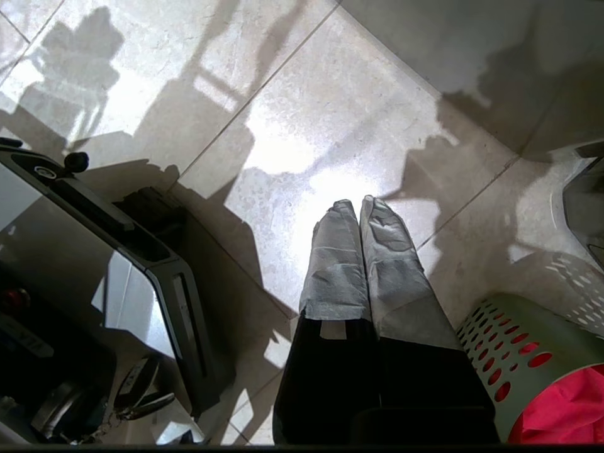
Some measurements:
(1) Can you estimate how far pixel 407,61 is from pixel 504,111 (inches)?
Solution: 6.9 in
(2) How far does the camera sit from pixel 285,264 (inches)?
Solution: 25.4 in
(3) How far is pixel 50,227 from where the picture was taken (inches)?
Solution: 16.8 in
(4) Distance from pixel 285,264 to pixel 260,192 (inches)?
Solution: 4.7 in
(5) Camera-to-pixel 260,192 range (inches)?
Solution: 25.2 in
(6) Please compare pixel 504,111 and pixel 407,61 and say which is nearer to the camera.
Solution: pixel 504,111
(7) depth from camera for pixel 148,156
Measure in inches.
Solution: 26.5 in
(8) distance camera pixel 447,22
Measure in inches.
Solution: 13.8 in
